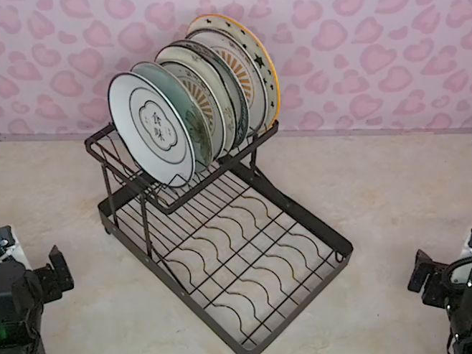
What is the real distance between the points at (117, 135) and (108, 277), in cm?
27.4
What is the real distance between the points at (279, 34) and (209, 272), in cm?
48.8
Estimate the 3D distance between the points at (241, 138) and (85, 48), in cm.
42.9
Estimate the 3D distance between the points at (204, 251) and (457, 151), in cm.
63.1
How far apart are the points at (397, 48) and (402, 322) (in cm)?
54.0
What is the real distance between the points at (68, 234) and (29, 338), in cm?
36.8
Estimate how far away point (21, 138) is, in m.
1.248
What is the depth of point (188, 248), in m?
1.021
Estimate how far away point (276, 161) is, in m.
1.189
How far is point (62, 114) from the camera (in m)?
1.219
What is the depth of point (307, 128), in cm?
125.6
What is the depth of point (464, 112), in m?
1.225
